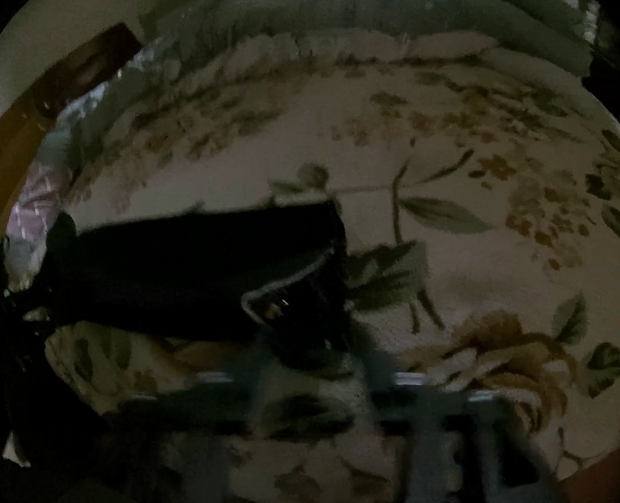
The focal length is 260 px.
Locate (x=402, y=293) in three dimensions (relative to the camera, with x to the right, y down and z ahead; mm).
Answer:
(62, 28, 165)

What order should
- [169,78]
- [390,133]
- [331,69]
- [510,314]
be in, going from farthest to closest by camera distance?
1. [169,78]
2. [331,69]
3. [390,133]
4. [510,314]

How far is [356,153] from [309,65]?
1.094 ft

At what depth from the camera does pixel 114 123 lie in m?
0.551

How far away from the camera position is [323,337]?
0.534 feet

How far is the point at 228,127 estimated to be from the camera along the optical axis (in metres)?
0.377

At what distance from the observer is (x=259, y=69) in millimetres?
452

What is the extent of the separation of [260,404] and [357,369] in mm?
71

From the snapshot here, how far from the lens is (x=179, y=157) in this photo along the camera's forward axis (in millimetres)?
379

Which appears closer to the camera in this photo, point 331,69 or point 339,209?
point 339,209

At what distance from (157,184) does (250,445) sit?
384 mm

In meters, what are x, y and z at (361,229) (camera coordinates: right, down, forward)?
(0.040, -0.018, 0.201)

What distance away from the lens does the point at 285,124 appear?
1.080ft

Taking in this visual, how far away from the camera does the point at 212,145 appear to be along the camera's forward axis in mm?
361

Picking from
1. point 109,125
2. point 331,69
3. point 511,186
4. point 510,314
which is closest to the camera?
point 510,314

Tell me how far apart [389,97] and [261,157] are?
7.83 inches

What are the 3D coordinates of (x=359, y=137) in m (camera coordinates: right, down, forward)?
(0.055, -0.130, 0.269)

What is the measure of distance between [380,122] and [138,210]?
1.198 ft

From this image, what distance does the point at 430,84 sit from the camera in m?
0.311

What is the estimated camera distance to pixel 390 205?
0.206 meters

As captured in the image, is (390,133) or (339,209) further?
(390,133)

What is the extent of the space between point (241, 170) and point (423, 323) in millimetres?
257

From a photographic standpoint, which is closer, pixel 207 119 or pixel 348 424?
pixel 348 424
